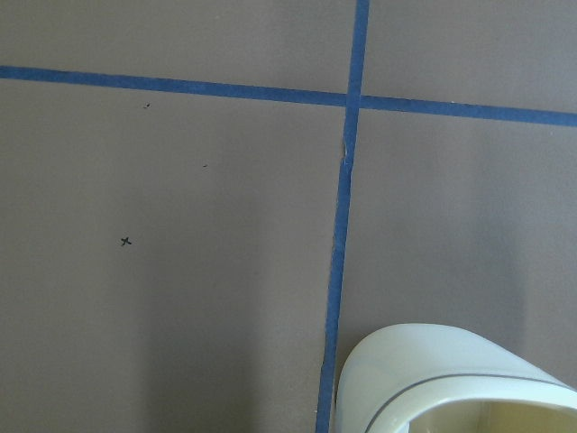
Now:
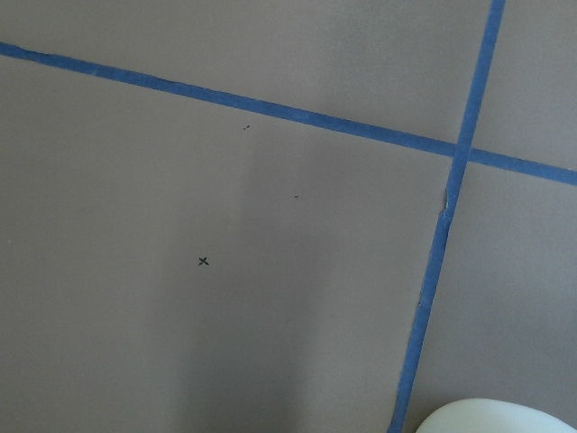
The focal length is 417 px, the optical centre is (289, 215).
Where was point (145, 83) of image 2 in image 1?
[41, 77]
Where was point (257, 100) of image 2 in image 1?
[152, 78]
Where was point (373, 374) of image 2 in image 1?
[301, 320]
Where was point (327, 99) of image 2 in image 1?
[220, 68]
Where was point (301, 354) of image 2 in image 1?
[232, 313]
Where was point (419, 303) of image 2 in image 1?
[333, 247]
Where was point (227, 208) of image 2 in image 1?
[140, 187]
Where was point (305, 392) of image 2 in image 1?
[241, 347]
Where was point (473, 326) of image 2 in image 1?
[385, 260]
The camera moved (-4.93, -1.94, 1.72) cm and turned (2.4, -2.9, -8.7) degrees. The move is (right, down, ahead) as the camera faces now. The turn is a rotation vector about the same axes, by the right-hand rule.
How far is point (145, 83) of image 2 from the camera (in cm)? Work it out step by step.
Same point in image 1: (41, 77)
Lens distortion: small
Corrected for the turn = (41, 77) rotated by (-2.4, 2.9, 8.7) degrees = (93, 67)
Parallax in x = 93 - 145 = -52 px
Pixels from centre = 93 - 289 = -196 px
Depth = (focal length * move right - pixels from centre * move ahead) / parallax = (417 * (-4.93) - (-196) * 1.72) / (-52) = (-2055.81 - (-337.12)) / (-52) = -1718.69 / (-52) = 33.1 cm
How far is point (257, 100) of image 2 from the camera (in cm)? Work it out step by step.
Same point in image 1: (152, 78)
Lens distortion: small
Corrected for the turn = (152, 78) rotated by (-2.4, 2.9, 8.7) degrees = (197, 82)
Parallax in x = 197 - 257 = -60 px
Pixels from centre = 197 - 289 = -92 px
Depth = (focal length * move right - pixels from centre * move ahead) / parallax = (417 * (-4.93) - (-92) * 1.72) / (-60) = (-2055.81 - (-158.24)) / (-60) = -1897.57 / (-60) = 31.6 cm
